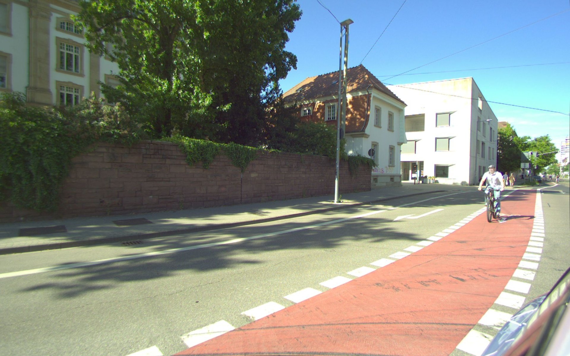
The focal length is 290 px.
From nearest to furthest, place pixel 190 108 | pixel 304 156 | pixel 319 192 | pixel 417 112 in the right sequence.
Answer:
pixel 190 108, pixel 304 156, pixel 319 192, pixel 417 112

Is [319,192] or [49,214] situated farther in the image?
[319,192]

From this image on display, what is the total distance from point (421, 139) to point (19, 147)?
44330 mm

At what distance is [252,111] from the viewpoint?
1635cm

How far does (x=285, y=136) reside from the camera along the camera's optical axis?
1718 cm

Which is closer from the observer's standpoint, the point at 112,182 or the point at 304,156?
the point at 112,182

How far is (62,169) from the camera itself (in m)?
8.22

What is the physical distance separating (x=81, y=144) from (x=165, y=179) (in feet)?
8.76

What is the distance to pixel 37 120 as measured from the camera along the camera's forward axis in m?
8.19

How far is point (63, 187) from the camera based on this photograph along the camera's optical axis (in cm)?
851

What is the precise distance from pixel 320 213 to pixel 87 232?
25.0 ft

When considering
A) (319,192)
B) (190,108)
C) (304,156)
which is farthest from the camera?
(319,192)

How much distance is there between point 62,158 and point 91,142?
2.99ft

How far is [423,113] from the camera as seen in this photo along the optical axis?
4286 cm

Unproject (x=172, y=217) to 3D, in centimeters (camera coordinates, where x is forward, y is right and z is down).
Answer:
(920, -339, 130)

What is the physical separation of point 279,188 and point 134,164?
23.1ft

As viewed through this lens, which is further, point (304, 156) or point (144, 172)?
point (304, 156)

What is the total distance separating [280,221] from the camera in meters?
9.78

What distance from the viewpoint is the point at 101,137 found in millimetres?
9001

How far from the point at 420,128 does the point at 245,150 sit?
44113 mm

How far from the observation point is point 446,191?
25.4 m

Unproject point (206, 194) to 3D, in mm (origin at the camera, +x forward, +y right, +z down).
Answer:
(11559, -2932, 755)

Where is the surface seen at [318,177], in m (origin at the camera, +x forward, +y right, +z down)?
(17.25, 2.16, 0.16)
